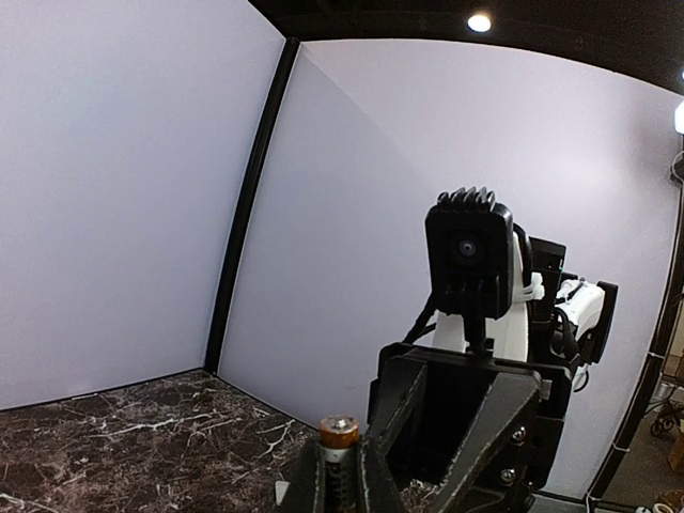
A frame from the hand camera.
Looking at this photo, what's the depth of the battery (m)? A rough figure will do. -> 0.09 m.
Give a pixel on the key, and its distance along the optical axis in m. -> No key in view.
